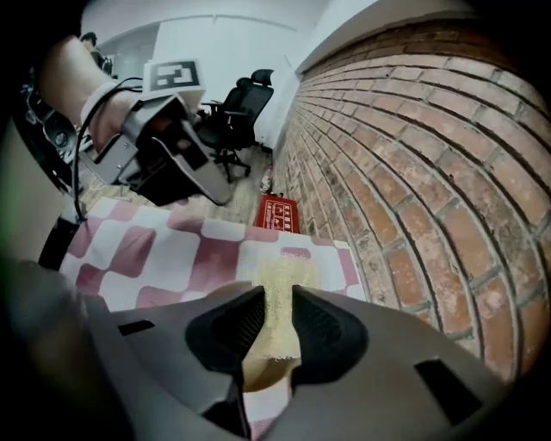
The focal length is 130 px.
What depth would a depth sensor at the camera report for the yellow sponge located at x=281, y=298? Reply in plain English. Its depth is about 10.8 cm.
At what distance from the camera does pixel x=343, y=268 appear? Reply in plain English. 25.5 cm, roughly.
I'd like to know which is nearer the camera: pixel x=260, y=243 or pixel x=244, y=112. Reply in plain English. Pixel x=260, y=243 is nearer.
